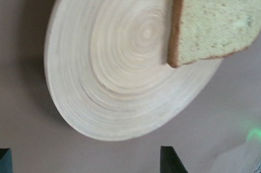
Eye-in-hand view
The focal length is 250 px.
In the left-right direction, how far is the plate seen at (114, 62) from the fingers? 0.024 m right
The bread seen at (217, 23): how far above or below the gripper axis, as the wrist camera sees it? 0.093 m up
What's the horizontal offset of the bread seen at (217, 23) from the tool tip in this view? 0.164 m right
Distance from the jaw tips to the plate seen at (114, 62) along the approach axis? 0.154 m
